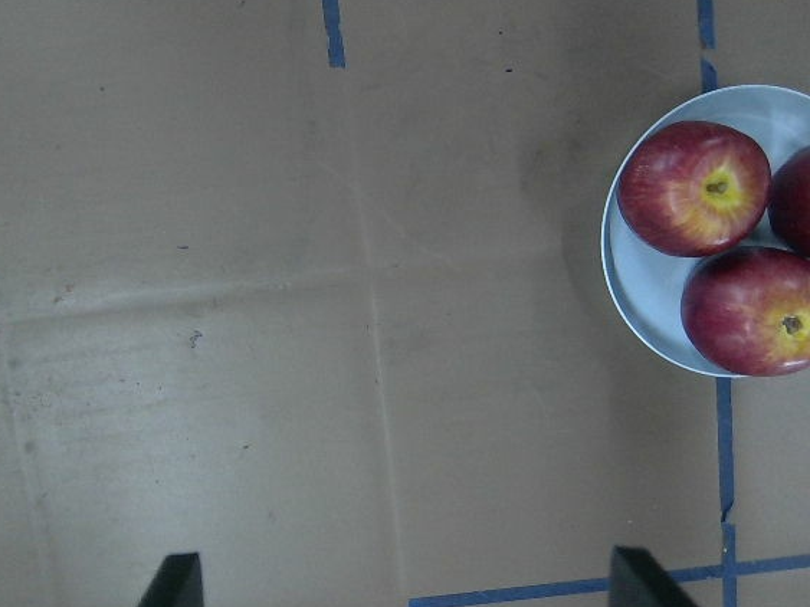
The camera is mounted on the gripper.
> A person stands in front of the camera, facing it. Which of their hands, right or left, is farther from the apple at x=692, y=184?
right
> Viewing the camera frame through a mirror by mistake, on which side of the gripper would the apple seem to be, left or right?
left
